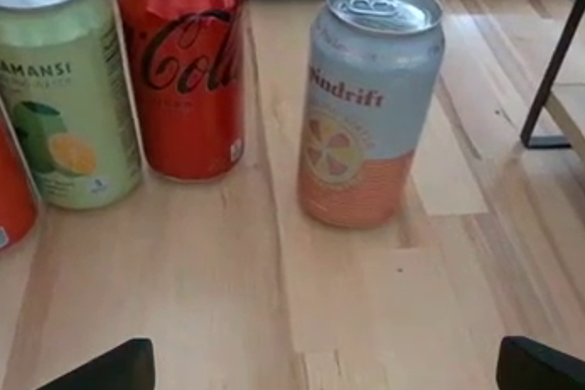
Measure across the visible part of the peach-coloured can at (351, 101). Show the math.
Actual size ≈ 6.2 cm
Edge pixels: (305, 97), (428, 109)
Size in the image = sqrt((428 - 305)^2 + (109 - 97)^2) = 124 px
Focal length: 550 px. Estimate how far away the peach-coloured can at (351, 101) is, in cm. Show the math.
Distance from the camera = focal length * actual size / size in the image = 550 * 6.2 / 124 = 27.5 cm
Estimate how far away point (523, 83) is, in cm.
44.6
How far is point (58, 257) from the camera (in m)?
0.305
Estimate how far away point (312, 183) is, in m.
0.313
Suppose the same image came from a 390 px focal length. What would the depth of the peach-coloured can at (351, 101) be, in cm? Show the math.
Distance from the camera = focal length * actual size / size in the image = 390 * 6.2 / 124 = 19.5 cm
